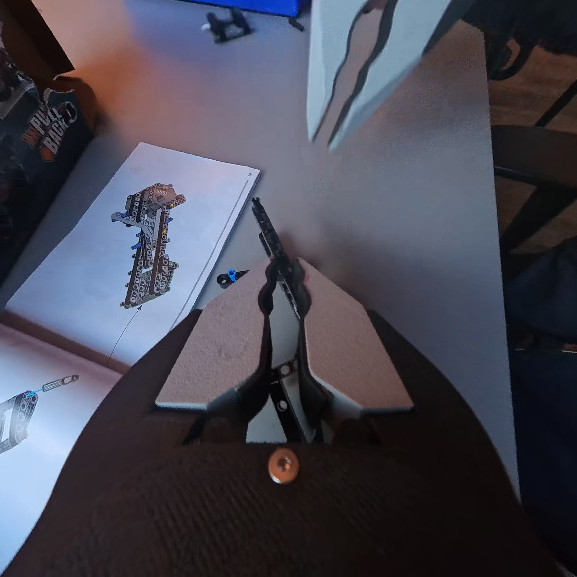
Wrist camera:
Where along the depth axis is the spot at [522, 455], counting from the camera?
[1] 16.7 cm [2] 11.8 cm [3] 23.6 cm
[3] 23.6 cm
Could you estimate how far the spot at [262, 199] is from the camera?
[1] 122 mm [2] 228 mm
[2] 228 mm
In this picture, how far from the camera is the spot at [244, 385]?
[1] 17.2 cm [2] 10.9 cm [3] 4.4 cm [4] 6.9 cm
[4] 6.9 cm
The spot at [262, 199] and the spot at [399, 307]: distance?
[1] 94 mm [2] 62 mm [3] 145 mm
[3] 145 mm
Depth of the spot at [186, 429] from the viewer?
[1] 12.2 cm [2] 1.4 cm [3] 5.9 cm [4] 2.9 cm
[3] 5.9 cm
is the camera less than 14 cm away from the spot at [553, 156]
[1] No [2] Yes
[1] No
